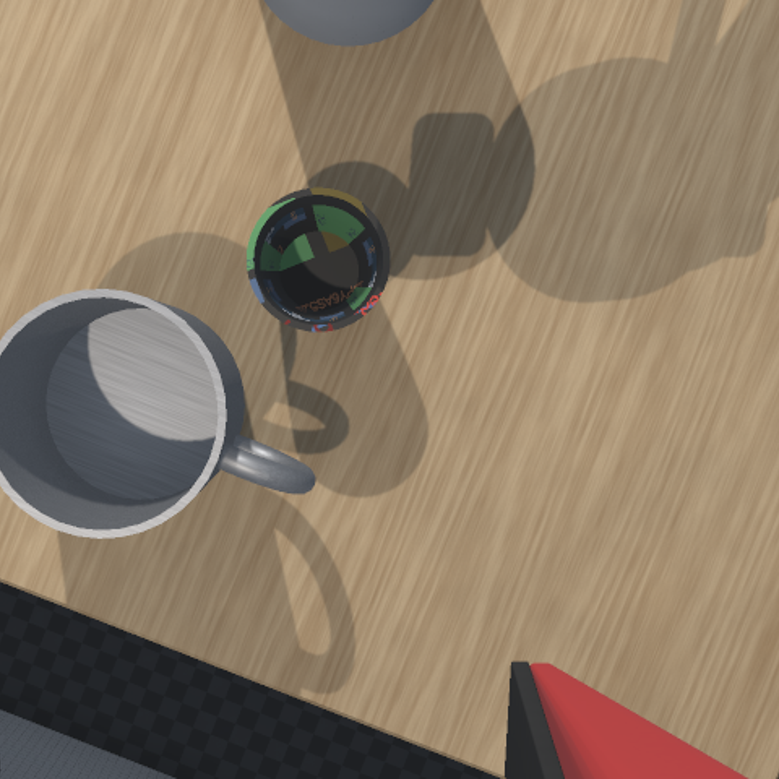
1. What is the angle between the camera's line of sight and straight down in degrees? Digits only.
4
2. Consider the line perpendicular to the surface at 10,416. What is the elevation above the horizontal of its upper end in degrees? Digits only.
0
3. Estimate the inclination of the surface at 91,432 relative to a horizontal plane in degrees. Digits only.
0
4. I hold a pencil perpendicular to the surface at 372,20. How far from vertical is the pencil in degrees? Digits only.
90
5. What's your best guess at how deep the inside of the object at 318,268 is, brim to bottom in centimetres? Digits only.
5
